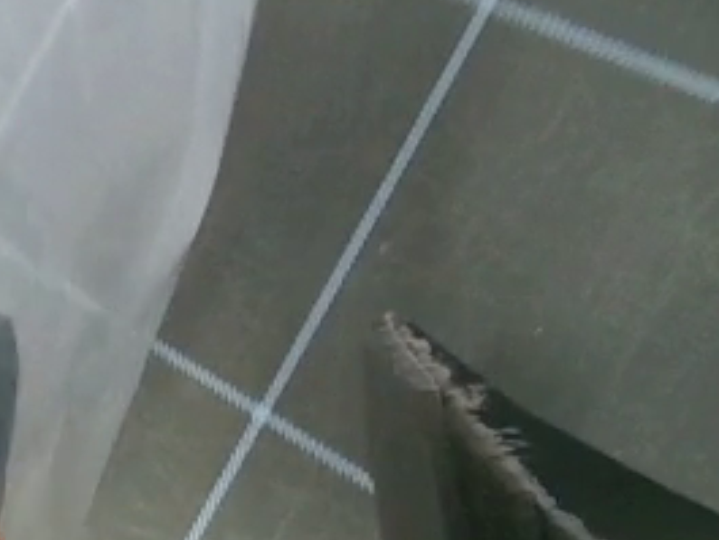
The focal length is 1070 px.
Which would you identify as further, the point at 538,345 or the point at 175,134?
the point at 175,134

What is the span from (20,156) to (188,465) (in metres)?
0.094

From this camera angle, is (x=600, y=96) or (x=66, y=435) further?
(x=66, y=435)

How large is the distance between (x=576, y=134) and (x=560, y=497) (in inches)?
6.31

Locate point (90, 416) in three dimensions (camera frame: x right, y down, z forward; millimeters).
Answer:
(-67, 36, 259)

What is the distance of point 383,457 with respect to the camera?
0.144 metres

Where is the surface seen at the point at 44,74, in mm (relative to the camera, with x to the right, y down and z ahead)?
(-84, -52, 274)

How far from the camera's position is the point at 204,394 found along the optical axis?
0.825 feet

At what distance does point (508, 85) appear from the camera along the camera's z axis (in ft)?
0.797

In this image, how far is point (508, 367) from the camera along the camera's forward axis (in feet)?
0.770

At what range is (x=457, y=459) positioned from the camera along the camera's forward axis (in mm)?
101

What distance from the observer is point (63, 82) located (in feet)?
0.895

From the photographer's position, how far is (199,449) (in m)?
0.250

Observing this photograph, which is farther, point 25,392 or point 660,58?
point 25,392

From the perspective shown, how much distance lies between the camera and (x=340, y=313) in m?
0.246

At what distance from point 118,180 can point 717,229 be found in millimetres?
140

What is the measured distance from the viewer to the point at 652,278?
9.04 inches

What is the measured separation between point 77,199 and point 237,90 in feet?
0.166

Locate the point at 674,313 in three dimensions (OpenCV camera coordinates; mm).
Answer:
(63, 9, 228)

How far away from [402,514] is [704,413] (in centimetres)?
11.5

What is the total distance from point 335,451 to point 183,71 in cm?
10.1
